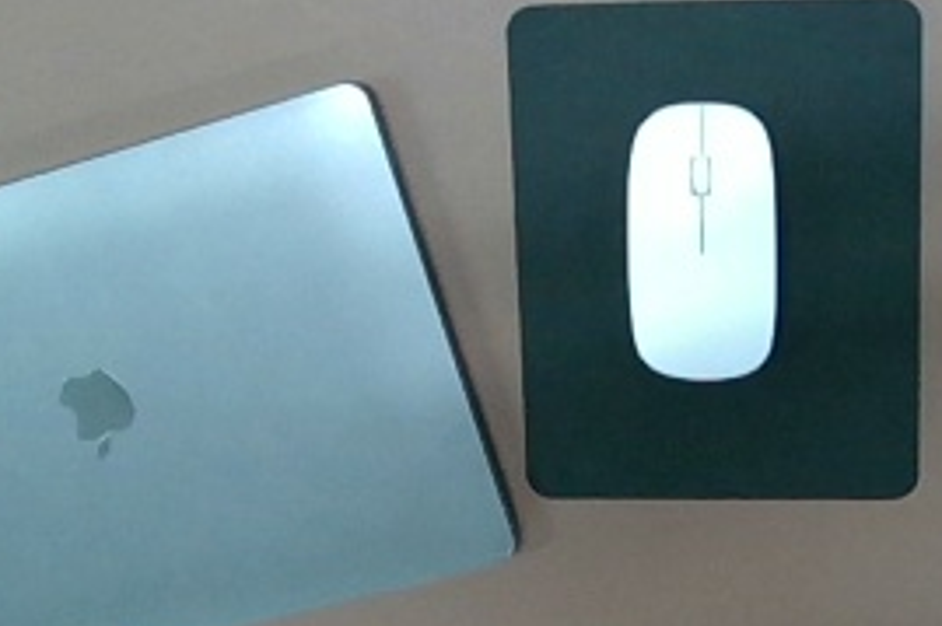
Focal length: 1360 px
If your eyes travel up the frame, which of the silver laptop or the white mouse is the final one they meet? the white mouse
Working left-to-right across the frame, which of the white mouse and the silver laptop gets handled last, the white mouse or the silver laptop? the white mouse
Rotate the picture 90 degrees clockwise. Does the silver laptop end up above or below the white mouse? above
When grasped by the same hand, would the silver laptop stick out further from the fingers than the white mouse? yes
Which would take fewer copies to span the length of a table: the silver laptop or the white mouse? the silver laptop
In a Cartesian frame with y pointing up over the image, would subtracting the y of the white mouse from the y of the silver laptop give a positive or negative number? negative
